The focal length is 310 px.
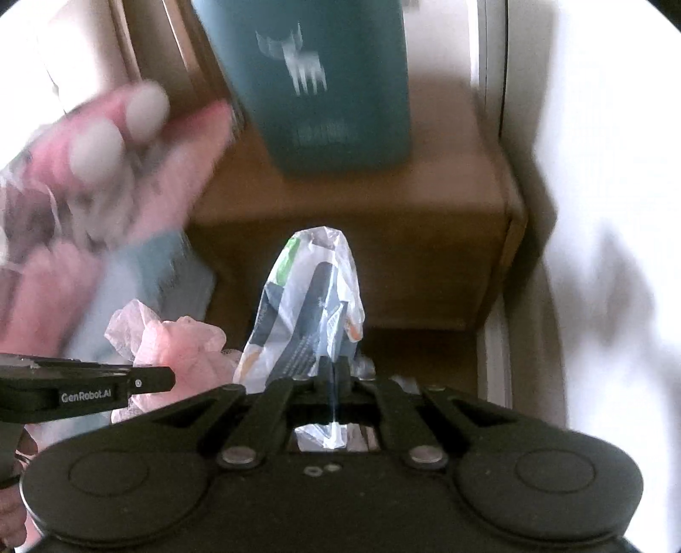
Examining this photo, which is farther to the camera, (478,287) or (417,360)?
(417,360)

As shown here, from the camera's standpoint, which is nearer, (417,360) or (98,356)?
(98,356)

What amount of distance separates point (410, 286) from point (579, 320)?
281 mm

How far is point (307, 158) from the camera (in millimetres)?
379

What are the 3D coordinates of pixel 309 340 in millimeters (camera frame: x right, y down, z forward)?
(-11, 25, 153)

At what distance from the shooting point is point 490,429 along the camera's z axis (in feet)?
0.199

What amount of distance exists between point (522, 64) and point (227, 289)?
0.678 metres

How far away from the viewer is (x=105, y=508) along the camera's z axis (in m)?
0.032

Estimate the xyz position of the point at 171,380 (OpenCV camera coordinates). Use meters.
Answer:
(-0.124, 0.071, 0.218)

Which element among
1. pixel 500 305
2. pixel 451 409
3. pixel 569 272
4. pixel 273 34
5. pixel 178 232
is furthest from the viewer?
pixel 500 305

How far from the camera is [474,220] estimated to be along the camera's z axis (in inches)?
13.94

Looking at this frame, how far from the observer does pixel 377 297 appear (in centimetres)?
55.9

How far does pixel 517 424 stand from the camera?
6.1cm

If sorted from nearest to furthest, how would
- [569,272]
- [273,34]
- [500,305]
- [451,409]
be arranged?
[451,409]
[273,34]
[569,272]
[500,305]

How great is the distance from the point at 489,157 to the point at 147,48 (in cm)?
67.5

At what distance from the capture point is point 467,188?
0.348 meters

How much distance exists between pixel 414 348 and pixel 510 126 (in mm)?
521

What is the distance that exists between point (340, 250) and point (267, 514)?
0.124m

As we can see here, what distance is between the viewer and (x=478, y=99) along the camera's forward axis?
47.3 centimetres

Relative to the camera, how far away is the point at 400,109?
310mm

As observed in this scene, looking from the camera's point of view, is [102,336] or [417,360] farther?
[417,360]

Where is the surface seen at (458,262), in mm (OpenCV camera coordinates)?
(185, -40, 433)

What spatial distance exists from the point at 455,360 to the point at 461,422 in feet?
2.169
